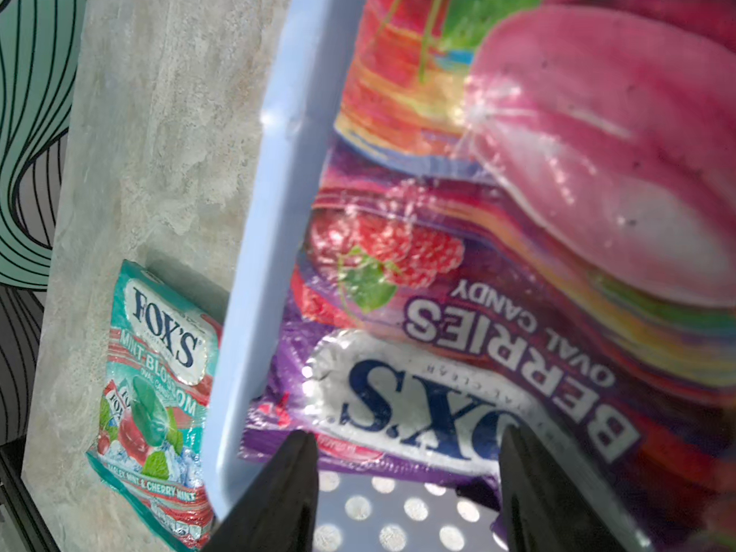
- How far from the spot at (444, 86) is the spot at (201, 226) (cm)?
- 20.5cm.
- Depth to the spot at (74, 524), please. I need it in cm.
- 35.0cm.
- distance camera the spot at (444, 86)
I need it in cm.
- 7.0cm.
- Is the spot at (312, 431) at less than 4.5cm from the camera?
- Nope.
- How far is the spot at (188, 23) from me, looking through this camera (cm)?
- 25.3cm.
- distance camera the spot at (293, 461)
I need it in cm.
- 8.4cm.
- farther from camera: the spot at (427, 173) or the spot at (201, 226)?
- The spot at (201, 226).
